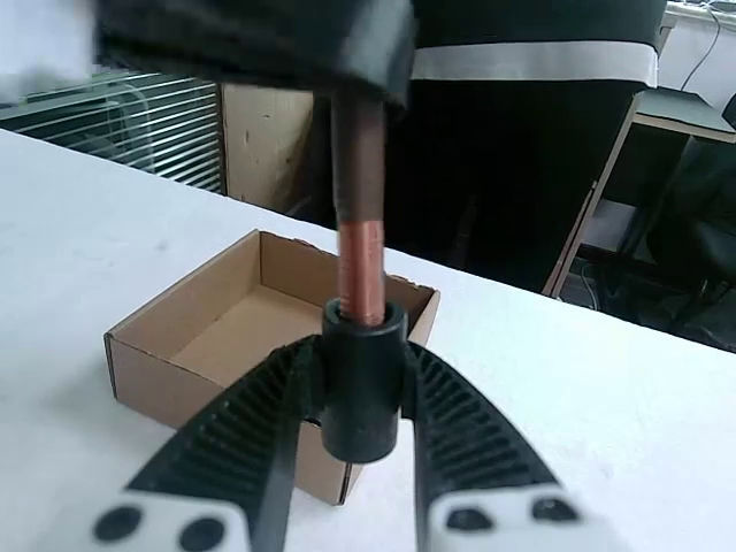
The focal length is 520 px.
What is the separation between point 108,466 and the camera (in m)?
0.278

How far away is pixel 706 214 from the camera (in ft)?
4.544

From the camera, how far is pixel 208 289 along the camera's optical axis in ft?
1.169

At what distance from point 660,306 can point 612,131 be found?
3.087 ft

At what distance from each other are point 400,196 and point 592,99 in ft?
1.173

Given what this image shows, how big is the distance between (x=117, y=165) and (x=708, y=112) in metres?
1.397

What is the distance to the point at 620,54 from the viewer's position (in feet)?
2.269

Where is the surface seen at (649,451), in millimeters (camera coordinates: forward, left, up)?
(337, -175, -113)

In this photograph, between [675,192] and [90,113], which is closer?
[90,113]

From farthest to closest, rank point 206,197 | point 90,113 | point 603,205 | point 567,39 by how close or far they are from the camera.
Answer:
1. point 603,205
2. point 90,113
3. point 567,39
4. point 206,197

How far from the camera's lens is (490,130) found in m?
0.821

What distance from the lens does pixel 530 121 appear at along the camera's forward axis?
2.583ft

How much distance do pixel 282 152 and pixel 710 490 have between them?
1.188 metres

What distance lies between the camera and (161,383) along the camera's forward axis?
290mm

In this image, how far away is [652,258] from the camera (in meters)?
1.499

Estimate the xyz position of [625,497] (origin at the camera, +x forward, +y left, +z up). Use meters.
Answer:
(0.305, -0.144, -0.129)

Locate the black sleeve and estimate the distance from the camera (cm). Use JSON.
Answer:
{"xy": [365, 397], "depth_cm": 12.1}

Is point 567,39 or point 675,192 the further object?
point 675,192
